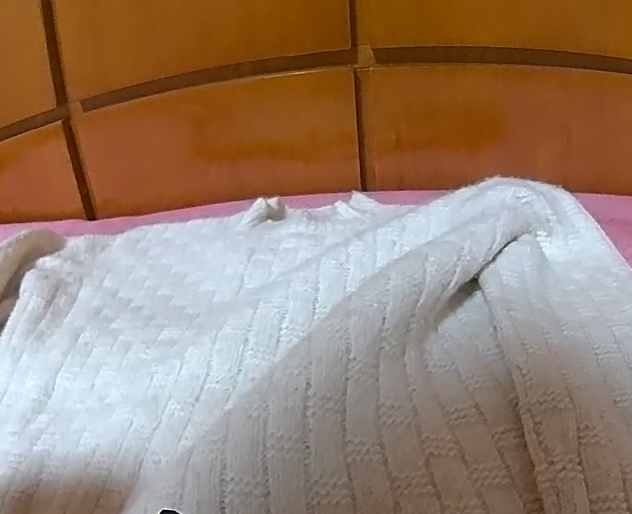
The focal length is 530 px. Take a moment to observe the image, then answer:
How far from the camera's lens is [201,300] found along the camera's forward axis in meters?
0.336

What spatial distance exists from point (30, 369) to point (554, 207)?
353mm

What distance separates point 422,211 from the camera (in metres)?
0.344

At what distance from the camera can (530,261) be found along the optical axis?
26.8cm

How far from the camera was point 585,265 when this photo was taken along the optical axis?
0.935 feet

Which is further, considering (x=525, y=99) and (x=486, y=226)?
(x=525, y=99)

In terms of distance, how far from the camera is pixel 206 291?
0.346 m

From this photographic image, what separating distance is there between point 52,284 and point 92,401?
0.436 feet

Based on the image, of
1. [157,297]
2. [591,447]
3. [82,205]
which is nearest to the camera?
[591,447]

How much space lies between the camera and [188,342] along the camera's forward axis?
0.292 m

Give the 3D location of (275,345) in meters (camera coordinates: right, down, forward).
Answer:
(-0.021, 0.045, 0.270)

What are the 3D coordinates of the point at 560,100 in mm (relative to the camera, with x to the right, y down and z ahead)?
(251, -181, 509)

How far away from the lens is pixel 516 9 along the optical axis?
0.470m

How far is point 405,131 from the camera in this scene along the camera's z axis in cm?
55.7

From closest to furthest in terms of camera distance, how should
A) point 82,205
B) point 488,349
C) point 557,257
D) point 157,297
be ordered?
1. point 488,349
2. point 557,257
3. point 157,297
4. point 82,205

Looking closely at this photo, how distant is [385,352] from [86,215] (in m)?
0.561

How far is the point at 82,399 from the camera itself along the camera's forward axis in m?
0.261

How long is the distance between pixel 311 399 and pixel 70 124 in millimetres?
550

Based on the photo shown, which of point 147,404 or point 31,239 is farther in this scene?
point 31,239

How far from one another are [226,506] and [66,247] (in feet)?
1.050

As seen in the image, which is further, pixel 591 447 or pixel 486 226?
pixel 486 226

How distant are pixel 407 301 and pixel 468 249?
2.08 inches

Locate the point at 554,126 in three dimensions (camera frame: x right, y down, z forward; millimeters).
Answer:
(250, -153, 525)
